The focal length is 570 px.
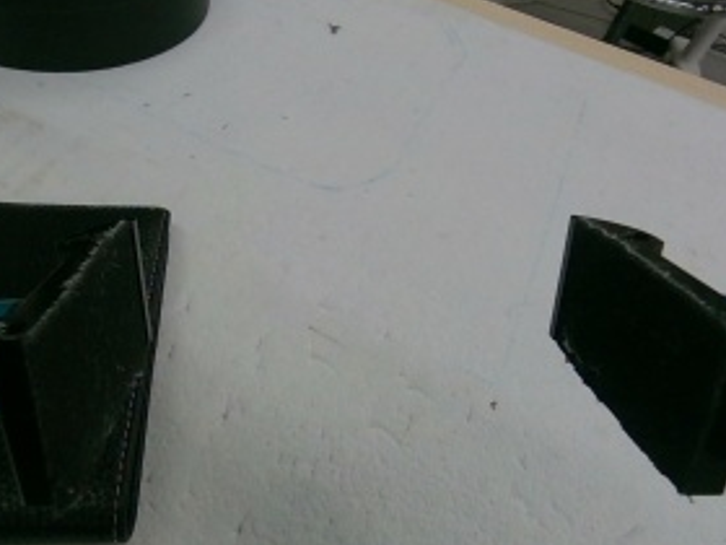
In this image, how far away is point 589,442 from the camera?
0.185 metres

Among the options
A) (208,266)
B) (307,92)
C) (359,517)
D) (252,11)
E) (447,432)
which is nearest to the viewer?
(359,517)

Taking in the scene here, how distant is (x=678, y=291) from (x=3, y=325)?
91 mm

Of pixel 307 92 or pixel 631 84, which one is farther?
pixel 631 84

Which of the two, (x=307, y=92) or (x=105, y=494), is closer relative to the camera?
(x=105, y=494)

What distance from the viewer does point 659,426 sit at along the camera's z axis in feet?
0.281

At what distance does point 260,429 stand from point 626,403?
0.105 m

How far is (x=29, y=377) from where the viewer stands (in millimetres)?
65

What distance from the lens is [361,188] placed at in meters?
0.240

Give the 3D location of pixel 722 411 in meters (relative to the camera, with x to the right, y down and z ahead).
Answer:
(0.046, 0.018, 0.077)

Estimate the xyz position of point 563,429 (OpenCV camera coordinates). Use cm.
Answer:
(6.4, 5.0, 18.6)

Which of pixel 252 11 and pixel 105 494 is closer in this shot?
pixel 105 494

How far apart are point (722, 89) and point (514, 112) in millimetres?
150

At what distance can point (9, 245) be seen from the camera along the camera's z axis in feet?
0.565

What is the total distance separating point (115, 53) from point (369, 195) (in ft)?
0.466

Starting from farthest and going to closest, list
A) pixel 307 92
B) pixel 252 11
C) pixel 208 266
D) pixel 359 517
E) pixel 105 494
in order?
pixel 252 11
pixel 307 92
pixel 208 266
pixel 359 517
pixel 105 494

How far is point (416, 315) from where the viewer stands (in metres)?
0.203

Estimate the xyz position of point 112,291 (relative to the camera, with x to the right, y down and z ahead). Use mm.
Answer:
(-40, 3, 86)

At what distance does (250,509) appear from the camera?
0.150 meters

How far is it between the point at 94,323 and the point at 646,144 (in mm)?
298

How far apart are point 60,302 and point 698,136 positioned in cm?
33.7

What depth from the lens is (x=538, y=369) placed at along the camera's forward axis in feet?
0.651

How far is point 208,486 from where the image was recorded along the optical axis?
0.497ft
